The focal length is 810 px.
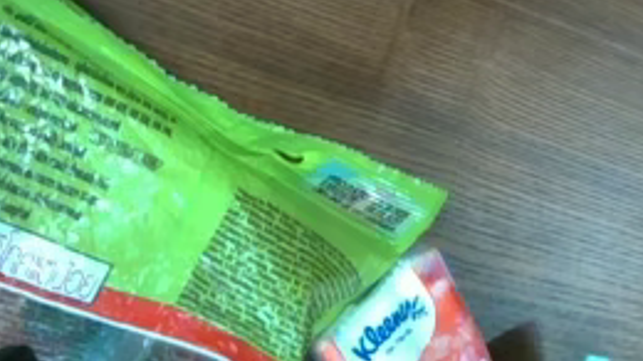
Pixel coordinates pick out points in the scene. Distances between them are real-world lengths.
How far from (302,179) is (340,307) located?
0.144 feet

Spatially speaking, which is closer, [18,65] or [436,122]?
[18,65]

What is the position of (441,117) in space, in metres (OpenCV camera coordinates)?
(0.044, -0.023, 0.289)

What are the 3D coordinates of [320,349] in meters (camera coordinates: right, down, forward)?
(0.001, 0.052, 0.258)

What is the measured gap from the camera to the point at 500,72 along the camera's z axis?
29.4 cm

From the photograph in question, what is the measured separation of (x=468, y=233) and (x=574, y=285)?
5.8cm

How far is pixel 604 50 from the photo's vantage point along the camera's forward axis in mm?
307

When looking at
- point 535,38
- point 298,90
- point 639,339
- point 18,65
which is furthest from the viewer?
point 639,339

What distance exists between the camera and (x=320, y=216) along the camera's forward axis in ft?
0.796

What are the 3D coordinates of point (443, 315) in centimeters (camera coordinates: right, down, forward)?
(4.2, 4.5, 26.9)

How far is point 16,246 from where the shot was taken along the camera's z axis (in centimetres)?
21.8

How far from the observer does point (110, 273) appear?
22.3 centimetres

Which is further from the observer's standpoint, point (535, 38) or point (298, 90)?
point (535, 38)

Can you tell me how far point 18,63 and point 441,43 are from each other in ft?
0.455

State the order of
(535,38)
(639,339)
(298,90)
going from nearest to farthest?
(298,90), (535,38), (639,339)

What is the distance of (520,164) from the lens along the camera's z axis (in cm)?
30.3

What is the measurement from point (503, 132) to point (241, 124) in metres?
0.115

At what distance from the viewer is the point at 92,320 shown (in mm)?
227

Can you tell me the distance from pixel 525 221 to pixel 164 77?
0.155 meters

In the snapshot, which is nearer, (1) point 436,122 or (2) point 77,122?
(2) point 77,122

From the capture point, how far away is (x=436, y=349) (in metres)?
0.268

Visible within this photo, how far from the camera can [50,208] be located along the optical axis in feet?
0.714

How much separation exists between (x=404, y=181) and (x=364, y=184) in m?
0.013
